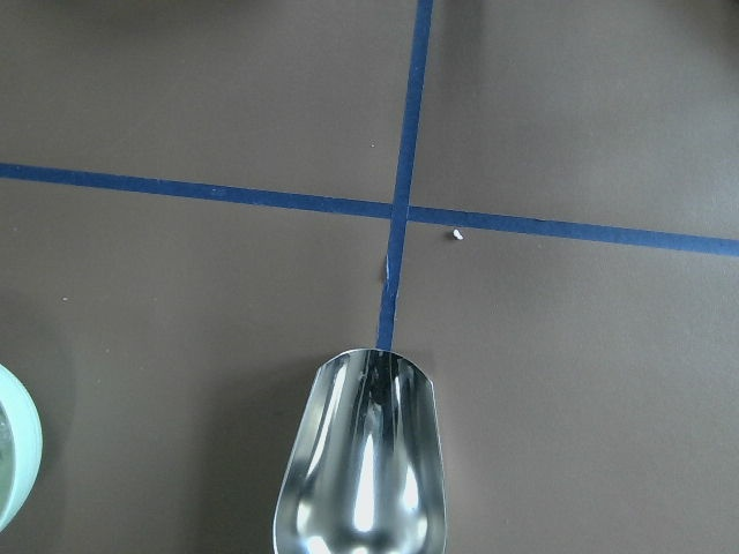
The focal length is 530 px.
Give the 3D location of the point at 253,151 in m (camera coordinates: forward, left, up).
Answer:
(0.354, 0.078, 0.082)

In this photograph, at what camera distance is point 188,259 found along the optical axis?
13.92 inches

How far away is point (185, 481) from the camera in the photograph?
34.7 centimetres

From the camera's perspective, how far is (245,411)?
0.347m

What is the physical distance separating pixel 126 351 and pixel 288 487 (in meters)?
0.141

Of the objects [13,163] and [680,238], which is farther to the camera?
[13,163]

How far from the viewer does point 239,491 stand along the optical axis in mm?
344

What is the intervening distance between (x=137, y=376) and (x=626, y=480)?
1.047ft

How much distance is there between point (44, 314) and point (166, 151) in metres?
0.136

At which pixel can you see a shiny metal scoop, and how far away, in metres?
(359, 462), 0.320 metres

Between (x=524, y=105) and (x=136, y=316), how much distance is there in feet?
0.950

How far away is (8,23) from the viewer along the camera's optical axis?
0.369 metres

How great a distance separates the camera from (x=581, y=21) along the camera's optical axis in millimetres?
347

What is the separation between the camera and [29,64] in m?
0.366

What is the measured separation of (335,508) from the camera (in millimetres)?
318

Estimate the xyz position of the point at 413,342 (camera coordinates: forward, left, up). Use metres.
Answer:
(0.343, -0.028, -0.043)
